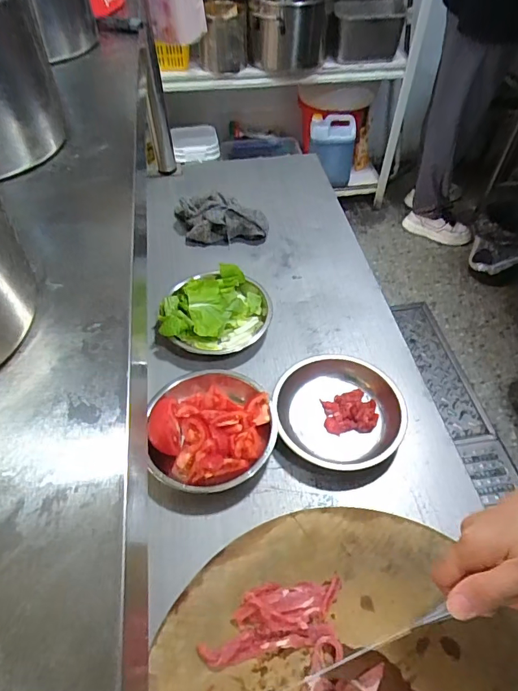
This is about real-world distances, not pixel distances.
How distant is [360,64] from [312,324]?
1.42 m

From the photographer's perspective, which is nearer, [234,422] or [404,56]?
[234,422]

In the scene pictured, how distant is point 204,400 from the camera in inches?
20.91

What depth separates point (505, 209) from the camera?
1.67 m

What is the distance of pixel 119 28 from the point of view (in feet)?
1.70

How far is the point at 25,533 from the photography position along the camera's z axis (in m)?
0.17

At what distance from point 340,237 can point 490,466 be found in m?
0.93

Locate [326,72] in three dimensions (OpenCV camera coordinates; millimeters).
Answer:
(241, -980, 1629)

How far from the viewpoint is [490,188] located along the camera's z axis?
1930 mm

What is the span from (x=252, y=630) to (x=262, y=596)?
25 mm

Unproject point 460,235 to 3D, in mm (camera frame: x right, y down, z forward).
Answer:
(848, -461, 1910)

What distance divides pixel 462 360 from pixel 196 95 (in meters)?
1.29

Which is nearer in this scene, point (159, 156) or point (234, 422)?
point (234, 422)

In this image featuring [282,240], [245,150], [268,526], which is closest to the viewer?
[268,526]

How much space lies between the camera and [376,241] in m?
1.92

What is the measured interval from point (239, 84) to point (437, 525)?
5.445 ft

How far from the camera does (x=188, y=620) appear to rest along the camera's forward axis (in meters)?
0.37

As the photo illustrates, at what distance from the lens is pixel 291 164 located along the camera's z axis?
2.910ft

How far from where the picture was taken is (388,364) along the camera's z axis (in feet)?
1.96

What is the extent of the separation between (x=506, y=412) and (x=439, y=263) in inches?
26.94

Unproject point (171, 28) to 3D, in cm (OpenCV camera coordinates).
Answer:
(-13.8, -49.9, 71.5)

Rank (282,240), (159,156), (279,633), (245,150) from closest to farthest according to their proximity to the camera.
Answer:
(279,633) < (282,240) < (159,156) < (245,150)
